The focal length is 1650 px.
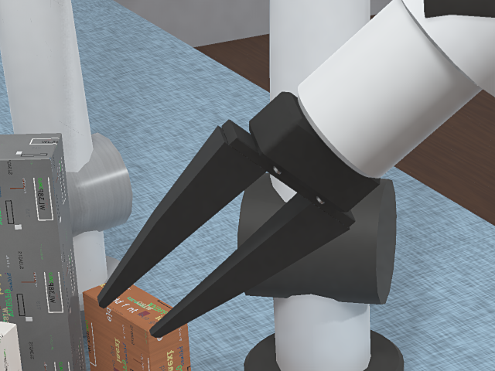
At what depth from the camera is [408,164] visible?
152.46 inches

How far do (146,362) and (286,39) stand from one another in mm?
281

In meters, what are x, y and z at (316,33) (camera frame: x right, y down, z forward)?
(0.055, -0.120, 1.301)

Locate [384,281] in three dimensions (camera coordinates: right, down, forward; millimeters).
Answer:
(114, 80, 1370)

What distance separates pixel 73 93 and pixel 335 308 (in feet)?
1.07

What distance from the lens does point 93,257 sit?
1.56m

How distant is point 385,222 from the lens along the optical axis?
1.36 meters

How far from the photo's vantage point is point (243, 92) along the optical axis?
7.009 ft

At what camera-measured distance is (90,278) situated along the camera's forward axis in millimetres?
1565

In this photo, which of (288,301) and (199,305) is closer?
(199,305)

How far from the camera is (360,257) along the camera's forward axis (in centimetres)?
132.3

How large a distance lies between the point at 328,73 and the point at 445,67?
6.0 cm

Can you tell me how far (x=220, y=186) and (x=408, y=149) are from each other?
9.6 cm

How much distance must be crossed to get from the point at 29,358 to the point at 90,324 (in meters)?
0.06

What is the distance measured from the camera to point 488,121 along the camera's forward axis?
4089 millimetres

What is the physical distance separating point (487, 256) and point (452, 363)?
0.22 metres

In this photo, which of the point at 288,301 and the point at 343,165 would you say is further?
the point at 288,301

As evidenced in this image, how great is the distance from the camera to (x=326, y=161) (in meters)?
0.82

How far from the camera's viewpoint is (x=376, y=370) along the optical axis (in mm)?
1407

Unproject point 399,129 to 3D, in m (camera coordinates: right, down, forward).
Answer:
(0.073, -0.027, 0.797)

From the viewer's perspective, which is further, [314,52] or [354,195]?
[314,52]
